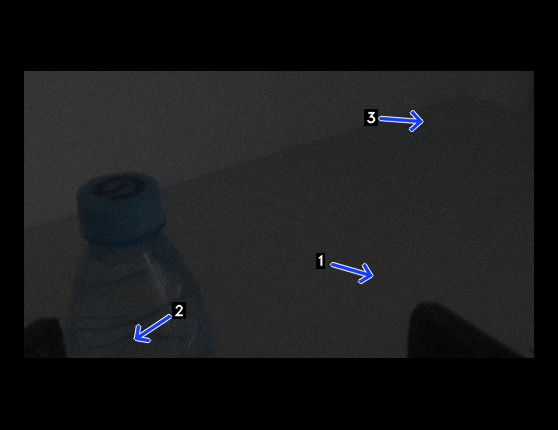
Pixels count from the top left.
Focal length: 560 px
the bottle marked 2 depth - 21 centimeters
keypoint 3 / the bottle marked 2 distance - 56 centimeters
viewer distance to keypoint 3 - 71 centimeters
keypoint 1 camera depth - 43 centimeters
